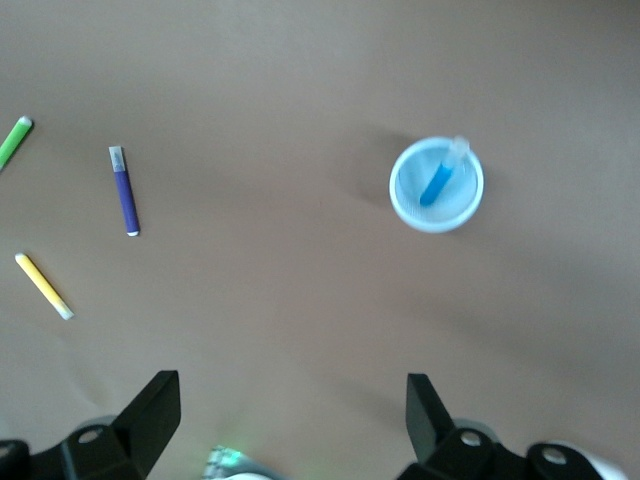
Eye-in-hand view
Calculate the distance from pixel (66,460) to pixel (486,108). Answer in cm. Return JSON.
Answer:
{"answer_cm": 47.0}
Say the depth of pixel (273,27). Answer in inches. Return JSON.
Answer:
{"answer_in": 18.1}
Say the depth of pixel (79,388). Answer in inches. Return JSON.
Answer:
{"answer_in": 28.4}
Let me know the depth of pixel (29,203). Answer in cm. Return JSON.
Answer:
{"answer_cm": 61.8}
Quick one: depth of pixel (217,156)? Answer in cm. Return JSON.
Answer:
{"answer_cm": 52.5}
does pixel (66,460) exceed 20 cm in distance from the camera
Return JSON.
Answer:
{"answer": false}
